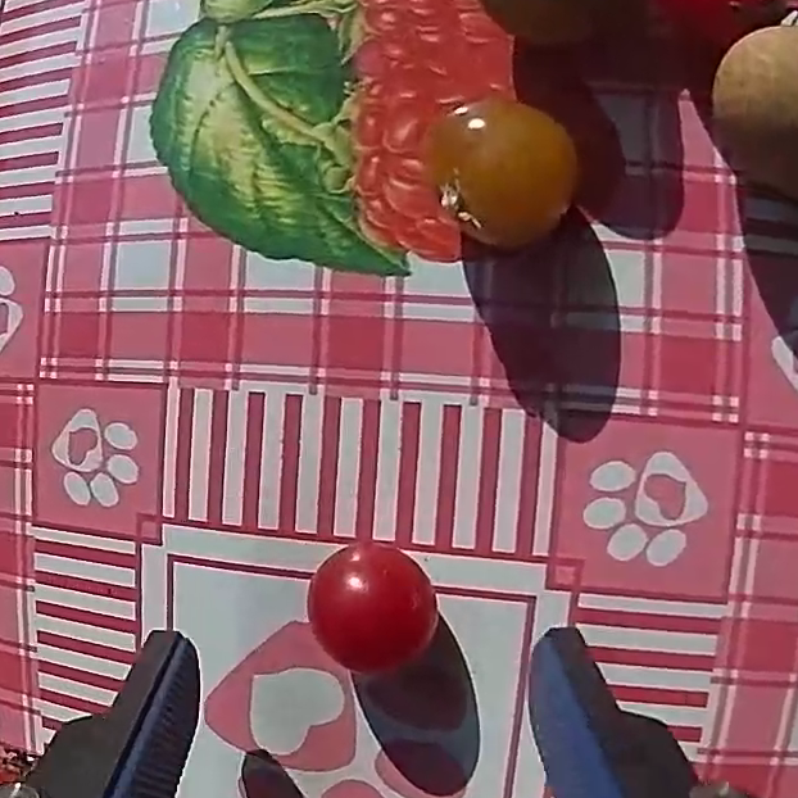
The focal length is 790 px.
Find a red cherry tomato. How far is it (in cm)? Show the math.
Location: (368, 597)
Edges: (342, 549), (400, 664)
Span in the image = √((400 − 342)² + (664 − 549)²) = 129 px
True span ≈ 1.9 cm
Depth = focal length × true span / span in the image = 790 × 1.9 / 129 = 11.6 cm
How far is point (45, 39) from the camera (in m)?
0.143
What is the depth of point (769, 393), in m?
0.113
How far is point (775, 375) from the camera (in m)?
0.112
